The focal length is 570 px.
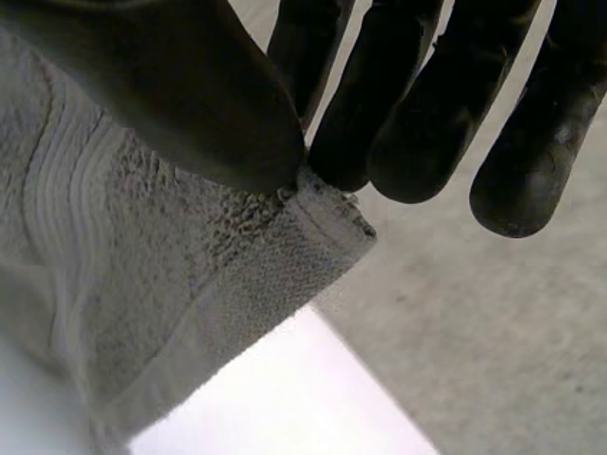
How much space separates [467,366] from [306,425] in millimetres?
253

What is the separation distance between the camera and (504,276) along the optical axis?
699 mm

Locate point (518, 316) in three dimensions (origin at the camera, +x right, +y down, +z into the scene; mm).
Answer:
(273, 113, 699)

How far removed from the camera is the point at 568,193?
0.654m

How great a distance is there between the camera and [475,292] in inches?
28.21

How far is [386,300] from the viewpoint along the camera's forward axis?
2.516 feet

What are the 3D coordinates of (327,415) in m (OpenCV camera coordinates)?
(0.028, 0.216, 0.643)

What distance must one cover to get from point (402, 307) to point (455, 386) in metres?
0.128

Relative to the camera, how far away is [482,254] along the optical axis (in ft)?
2.316

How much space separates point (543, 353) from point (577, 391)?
62mm

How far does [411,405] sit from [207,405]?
358mm

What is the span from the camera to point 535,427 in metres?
0.712

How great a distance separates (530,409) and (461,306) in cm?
16.1

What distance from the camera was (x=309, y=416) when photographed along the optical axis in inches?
24.28

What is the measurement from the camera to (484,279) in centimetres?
71.0

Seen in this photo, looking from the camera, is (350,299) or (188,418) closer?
(188,418)

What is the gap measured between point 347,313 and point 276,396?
219mm

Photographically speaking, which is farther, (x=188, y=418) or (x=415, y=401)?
(x=415, y=401)

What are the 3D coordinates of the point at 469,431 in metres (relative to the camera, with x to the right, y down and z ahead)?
(0.226, 0.276, 0.748)

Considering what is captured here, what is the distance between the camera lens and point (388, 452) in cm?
68.4
